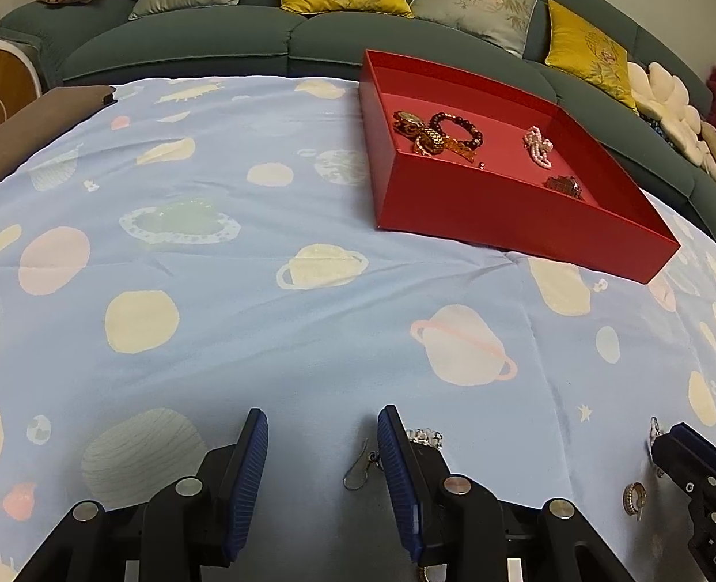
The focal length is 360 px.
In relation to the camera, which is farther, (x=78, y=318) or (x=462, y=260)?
(x=462, y=260)

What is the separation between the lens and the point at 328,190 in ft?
0.70

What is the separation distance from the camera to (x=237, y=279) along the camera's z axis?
0.16 meters

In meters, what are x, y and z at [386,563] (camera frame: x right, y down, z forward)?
(0.012, 0.090, 0.094)

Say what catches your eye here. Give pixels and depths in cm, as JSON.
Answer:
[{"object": "hook earring", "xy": [359, 465], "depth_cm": 11.5}]

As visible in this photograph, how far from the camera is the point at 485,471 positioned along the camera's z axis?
12.1cm

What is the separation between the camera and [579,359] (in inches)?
6.49

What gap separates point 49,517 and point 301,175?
0.23 metres

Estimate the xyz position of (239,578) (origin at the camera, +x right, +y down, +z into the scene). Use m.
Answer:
(-0.036, 0.091, 0.082)

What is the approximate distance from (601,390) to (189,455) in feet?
0.65

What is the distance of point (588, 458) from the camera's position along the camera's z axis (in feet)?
0.42

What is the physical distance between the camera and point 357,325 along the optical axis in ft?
0.50

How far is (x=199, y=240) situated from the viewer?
0.556 feet

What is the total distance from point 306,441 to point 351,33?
913mm

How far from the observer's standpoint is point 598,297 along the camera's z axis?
0.657 feet

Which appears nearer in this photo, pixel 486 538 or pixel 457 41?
pixel 486 538

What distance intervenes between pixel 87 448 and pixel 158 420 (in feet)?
0.11
